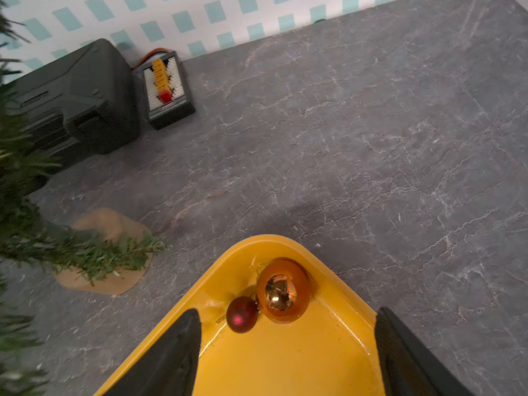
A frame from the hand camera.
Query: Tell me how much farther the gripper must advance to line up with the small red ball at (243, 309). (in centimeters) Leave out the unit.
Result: 8.3
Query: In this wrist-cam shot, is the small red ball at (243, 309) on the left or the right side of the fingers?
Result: left
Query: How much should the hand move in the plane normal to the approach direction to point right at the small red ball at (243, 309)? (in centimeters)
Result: 4.2 left; 9.4 down
